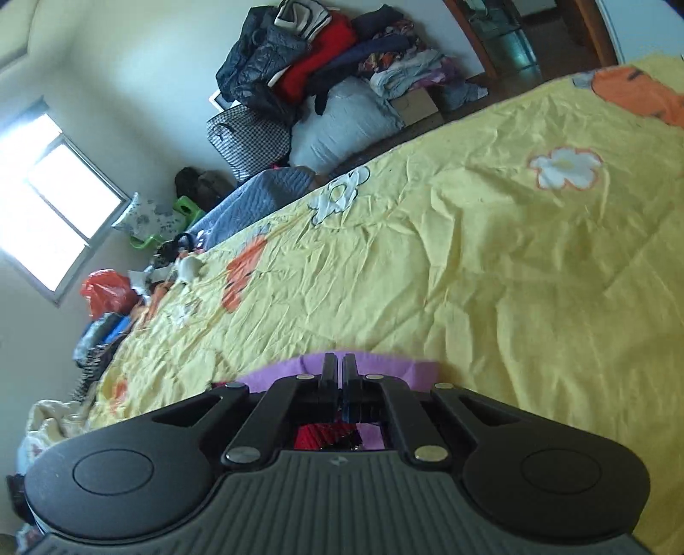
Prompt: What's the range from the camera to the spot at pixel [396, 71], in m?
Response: 1.352 m from the camera.

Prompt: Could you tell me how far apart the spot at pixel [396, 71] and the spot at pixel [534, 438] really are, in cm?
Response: About 173.9 cm, straight-line.

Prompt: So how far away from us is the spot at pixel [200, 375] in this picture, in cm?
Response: I'd say 37.1 cm.

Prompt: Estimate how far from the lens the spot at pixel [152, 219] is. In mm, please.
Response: Approximately 2130 mm.

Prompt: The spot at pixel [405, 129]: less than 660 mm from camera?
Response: Nope.

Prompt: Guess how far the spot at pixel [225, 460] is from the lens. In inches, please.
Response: Its depth is about 2.1 in.

